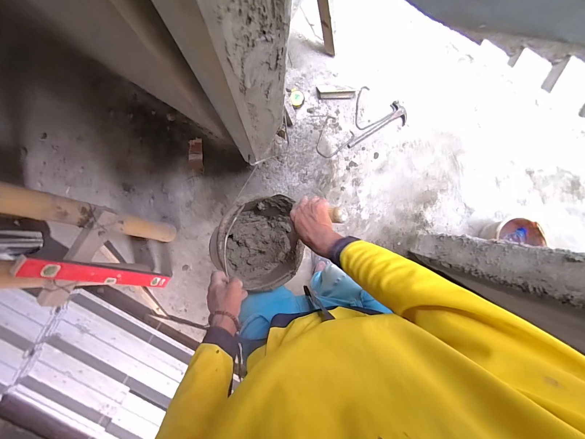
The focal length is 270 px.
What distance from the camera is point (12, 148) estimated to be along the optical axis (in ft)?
3.925

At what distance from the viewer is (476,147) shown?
128.9 cm

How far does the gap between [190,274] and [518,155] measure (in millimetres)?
1665

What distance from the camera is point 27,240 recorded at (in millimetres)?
1171

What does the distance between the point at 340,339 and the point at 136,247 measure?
118.4 centimetres

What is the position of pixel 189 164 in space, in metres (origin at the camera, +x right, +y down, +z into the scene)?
(-0.474, -0.256, 1.248)

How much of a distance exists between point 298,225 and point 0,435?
164.2 centimetres

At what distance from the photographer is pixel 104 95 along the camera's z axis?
122.1 cm

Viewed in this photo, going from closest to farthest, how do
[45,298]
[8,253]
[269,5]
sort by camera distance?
[269,5]
[45,298]
[8,253]

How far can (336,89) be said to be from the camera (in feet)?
4.120

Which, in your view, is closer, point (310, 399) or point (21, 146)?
point (310, 399)

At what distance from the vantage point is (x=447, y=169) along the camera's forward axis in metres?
1.290

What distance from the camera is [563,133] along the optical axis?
1.275 metres

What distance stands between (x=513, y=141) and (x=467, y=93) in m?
0.321

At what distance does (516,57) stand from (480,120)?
1.402m

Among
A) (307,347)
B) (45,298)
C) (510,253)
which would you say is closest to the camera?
(307,347)

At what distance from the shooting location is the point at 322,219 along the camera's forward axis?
53.0cm

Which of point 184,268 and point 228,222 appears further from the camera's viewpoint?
point 184,268

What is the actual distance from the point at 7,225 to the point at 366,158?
1.651 metres

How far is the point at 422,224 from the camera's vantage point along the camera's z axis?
4.269ft

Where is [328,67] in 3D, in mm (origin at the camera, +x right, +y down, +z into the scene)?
(171, -719, 1277)

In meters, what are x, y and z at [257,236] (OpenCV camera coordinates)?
(-0.092, 0.045, 0.718)

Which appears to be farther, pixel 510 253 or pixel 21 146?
pixel 21 146
